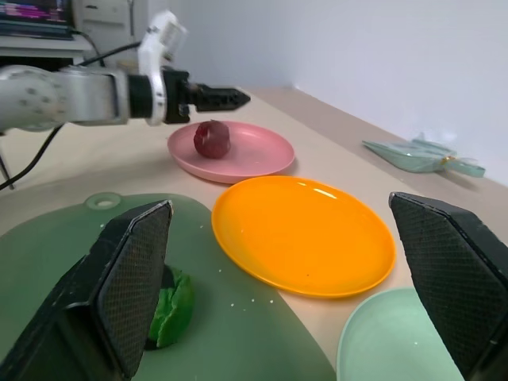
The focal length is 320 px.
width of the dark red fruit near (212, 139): 54 millimetres
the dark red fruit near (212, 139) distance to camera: 452 millimetres
